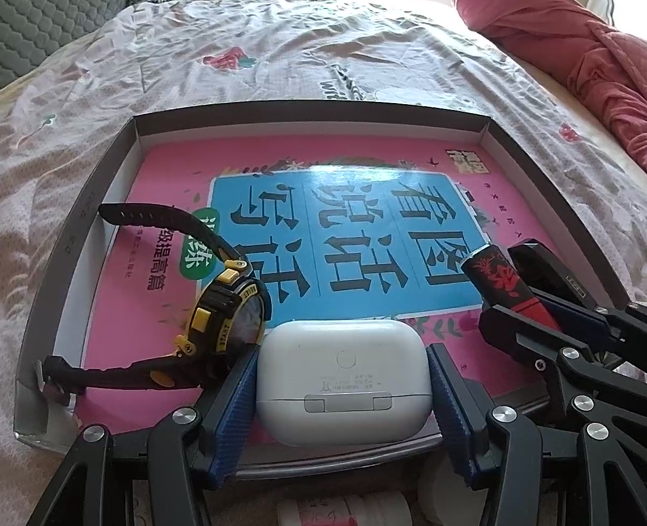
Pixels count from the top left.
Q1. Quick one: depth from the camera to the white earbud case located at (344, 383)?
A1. 97 mm.

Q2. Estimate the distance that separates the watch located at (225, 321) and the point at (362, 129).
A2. 201 mm.

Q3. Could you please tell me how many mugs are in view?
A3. None

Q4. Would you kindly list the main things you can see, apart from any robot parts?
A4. A shallow pink and blue box, a black and yellow watch, a white earbud case, a red and black item, a patterned bedsheet, a red quilt

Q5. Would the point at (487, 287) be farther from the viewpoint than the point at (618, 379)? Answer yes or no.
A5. Yes.

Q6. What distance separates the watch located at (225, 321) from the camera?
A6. 103 mm.

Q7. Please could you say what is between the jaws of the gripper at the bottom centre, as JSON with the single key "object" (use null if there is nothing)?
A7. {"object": "white earbud case"}

